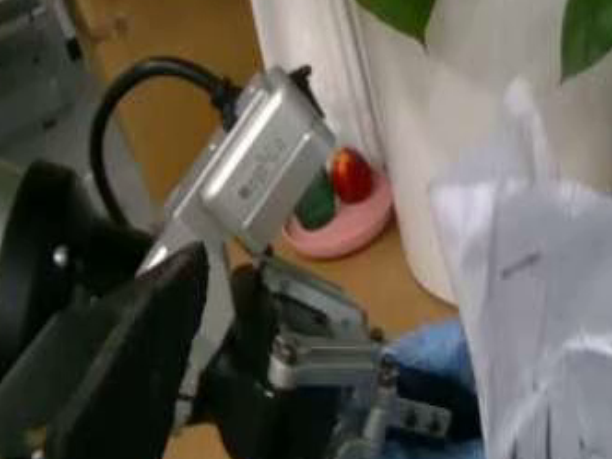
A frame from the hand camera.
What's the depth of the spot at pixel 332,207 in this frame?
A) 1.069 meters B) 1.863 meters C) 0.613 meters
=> A)
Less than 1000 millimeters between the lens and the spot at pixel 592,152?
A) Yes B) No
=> A)
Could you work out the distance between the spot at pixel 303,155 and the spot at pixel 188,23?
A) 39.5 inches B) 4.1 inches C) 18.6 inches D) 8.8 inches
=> A)
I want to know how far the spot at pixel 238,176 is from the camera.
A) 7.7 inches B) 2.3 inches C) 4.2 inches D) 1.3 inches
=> A)
